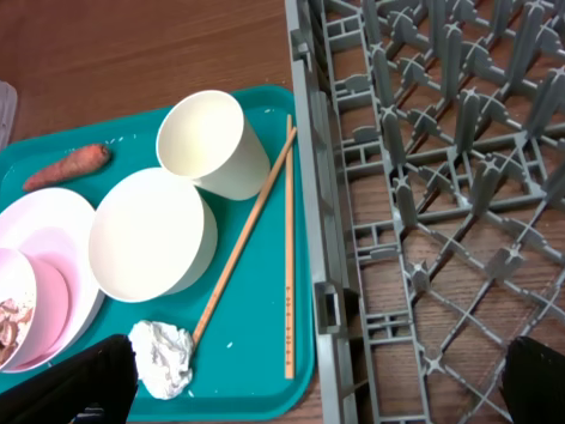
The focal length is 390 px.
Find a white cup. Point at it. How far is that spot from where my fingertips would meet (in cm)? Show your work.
Where the fingertips would meet: at (317, 356), depth ≈ 9.5 cm
White cup: at (211, 151), depth ≈ 34.6 cm
Ahead = object depth - fingertip depth = 34.6 - 9.5 = 25.1 cm
Right of the fingertips ≈ -9.5 cm
Down from the fingertips ≈ -9.0 cm
Straight-line distance = √(ahead² + right² + down²) = √(25.1² + (-9.5)² + (-9.0)²) = 28.3 cm
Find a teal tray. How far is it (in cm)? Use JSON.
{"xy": [241, 388], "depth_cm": 32.0}
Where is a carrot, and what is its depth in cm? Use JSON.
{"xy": [89, 157], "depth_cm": 41.3}
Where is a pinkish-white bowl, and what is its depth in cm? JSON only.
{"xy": [4, 274], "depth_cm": 40.3}
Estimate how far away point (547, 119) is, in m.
0.274
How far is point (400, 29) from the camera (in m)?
0.353
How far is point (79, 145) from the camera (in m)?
0.457
